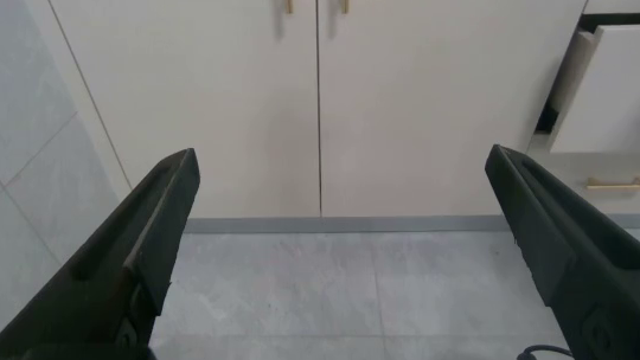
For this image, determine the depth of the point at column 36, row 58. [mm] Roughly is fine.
599
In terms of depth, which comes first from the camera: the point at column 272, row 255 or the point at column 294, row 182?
point at column 294, row 182
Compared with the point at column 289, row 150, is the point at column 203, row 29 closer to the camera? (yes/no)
yes
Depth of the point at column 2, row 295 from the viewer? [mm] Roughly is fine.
531
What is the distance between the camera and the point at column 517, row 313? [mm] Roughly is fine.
835
